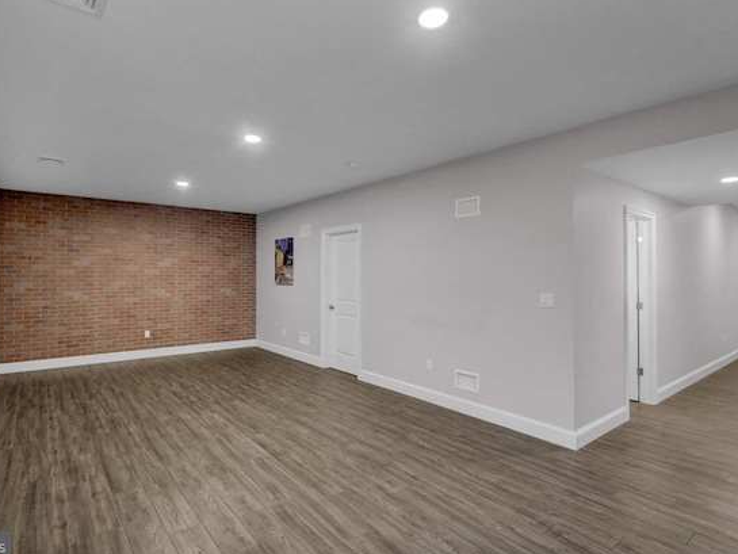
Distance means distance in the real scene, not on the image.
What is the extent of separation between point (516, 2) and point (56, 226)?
22.4 feet

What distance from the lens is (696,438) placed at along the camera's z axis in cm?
368

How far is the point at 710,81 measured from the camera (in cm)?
258

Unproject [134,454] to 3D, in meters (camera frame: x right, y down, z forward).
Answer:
(-1.87, 1.42, 3.10)

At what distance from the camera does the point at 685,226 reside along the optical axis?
17.6 feet

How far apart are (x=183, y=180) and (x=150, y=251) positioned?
230 centimetres

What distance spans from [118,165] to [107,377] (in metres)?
2.98

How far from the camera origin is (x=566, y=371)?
340 centimetres

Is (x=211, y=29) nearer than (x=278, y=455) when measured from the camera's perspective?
Yes

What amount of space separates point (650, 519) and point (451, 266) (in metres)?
2.55

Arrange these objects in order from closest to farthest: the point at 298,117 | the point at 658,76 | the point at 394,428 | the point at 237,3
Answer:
the point at 237,3 → the point at 658,76 → the point at 298,117 → the point at 394,428

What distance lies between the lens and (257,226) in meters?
7.96

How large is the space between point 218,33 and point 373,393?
13.1ft

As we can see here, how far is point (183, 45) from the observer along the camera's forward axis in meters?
2.07

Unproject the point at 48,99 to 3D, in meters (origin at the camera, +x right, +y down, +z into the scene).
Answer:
(-2.26, -1.25, 2.68)

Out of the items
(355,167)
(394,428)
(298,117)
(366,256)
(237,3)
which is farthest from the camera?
(366,256)

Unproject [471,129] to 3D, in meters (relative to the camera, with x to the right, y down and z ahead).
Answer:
(0.85, -1.24, 3.36)

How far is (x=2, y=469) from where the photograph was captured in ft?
9.16

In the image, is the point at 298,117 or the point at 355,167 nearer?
the point at 298,117

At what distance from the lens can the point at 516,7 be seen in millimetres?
1849

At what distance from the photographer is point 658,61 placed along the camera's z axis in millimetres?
2332

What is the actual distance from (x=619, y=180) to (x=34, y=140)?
550 centimetres

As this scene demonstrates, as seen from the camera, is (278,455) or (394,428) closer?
(278,455)
